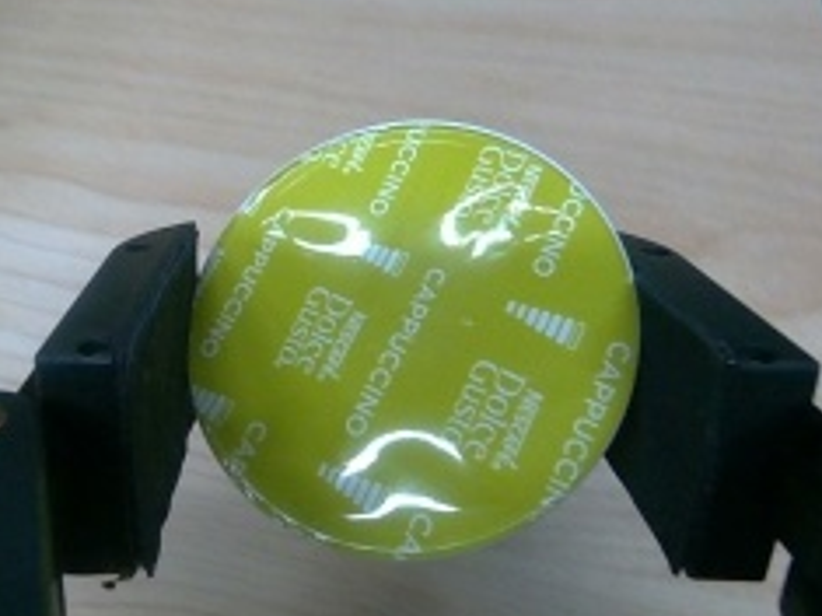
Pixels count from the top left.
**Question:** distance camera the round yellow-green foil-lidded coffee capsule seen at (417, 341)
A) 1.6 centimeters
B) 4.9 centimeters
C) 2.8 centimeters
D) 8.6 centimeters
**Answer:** D

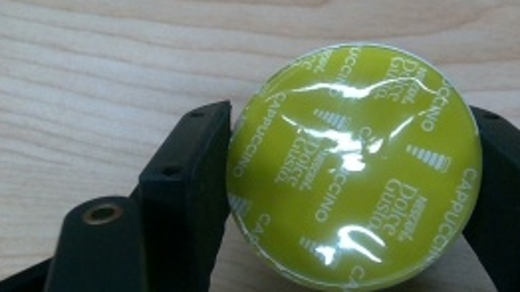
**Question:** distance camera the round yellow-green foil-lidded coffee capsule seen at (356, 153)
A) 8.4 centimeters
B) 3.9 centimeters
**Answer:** A

